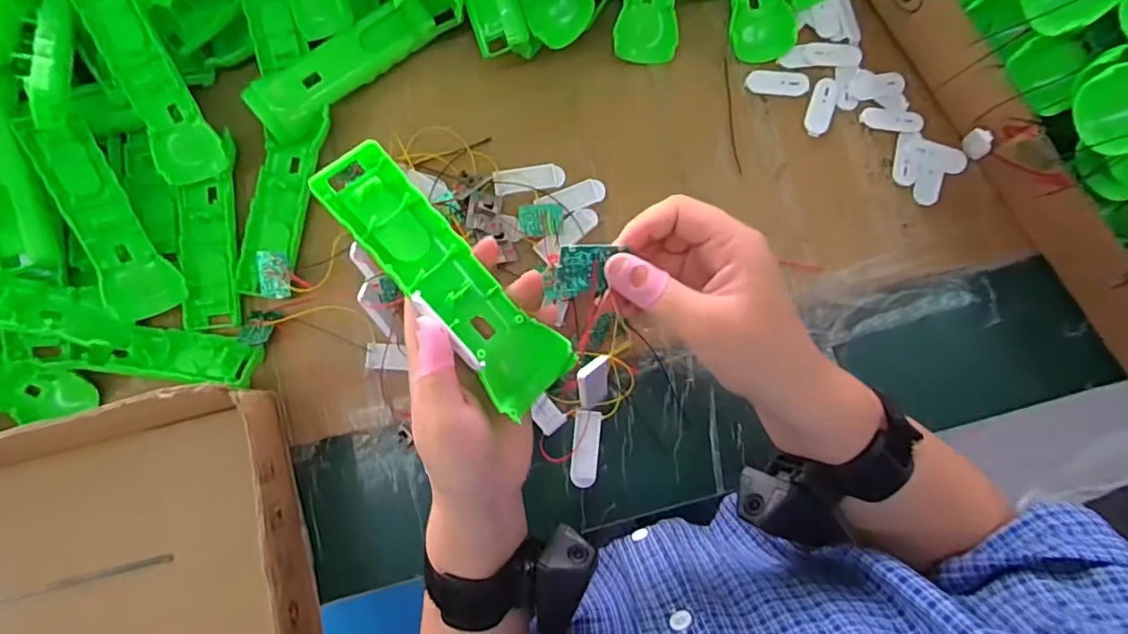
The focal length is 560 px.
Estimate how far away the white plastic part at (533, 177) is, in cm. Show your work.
Edges: (494, 184), (565, 174)
True span: about 6.0 cm
Span in pixels = sqrt((565 - 494)^2 + (184 - 174)^2) = 72 px
Distance from the camera = focal length * true span / span in pixels = 560 * 6.0 / 72 = 46.7 cm
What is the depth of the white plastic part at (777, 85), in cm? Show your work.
Edges: (744, 81), (810, 85)
True span: about 5.5 cm
Span in pixels = sqrt((810 - 744)^2 + (85 - 81)^2) = 66 px
Distance from the camera = focal length * true span / span in pixels = 560 * 5.5 / 66 = 46.7 cm
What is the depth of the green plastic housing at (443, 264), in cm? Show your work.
Edges: (329, 164), (546, 390)
True span: about 16.9 cm
Span in pixels = sqrt((546 - 329)^2 + (390 - 164)^2) = 313 px
Distance from the camera = focal length * true span / span in pixels = 560 * 16.9 / 313 = 30.2 cm
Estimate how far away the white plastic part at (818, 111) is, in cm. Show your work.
Edges: (829, 77), (812, 137)
True span: about 5.1 cm
Span in pixels = sqrt((829 - 812)^2 + (137 - 77)^2) = 62 px
Distance from the camera = focal length * true span / span in pixels = 560 * 5.1 / 62 = 46.1 cm
